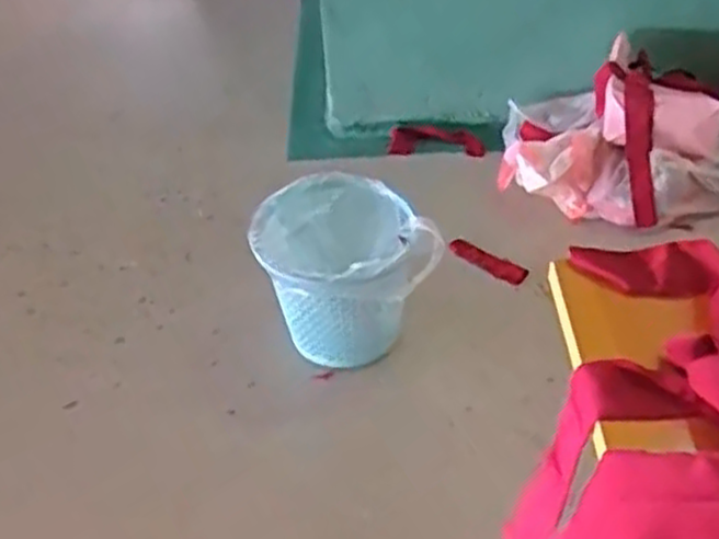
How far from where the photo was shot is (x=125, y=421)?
145.8 centimetres

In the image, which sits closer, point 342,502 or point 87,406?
point 342,502

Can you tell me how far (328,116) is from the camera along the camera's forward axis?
191.3cm

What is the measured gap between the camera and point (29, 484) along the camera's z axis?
1375 millimetres

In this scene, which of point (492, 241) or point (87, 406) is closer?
point (87, 406)

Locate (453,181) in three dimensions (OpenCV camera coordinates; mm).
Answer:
(194, -183, 1812)

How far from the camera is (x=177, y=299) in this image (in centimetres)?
160.9

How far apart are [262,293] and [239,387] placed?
192mm

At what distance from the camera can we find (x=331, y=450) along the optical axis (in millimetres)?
1343

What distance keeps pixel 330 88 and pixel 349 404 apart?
2.601ft

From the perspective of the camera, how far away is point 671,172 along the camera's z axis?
164.3 centimetres

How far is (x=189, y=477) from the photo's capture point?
1383mm

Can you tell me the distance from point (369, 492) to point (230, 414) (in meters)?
0.28

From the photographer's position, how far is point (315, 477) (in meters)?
1.34

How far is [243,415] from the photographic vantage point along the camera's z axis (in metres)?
1.44

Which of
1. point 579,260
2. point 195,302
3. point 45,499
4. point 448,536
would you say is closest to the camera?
point 579,260

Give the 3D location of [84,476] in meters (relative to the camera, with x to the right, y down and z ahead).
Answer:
(-0.448, 0.337, 1.412)

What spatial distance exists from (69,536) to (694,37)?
174.9 cm

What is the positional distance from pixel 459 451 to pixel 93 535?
1.902ft

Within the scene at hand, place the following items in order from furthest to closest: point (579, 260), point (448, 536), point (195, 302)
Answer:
point (195, 302)
point (448, 536)
point (579, 260)

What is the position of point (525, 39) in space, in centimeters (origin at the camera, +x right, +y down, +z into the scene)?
(37.2, -51.4, 196.2)

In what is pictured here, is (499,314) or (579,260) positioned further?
(499,314)

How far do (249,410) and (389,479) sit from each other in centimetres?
27.2
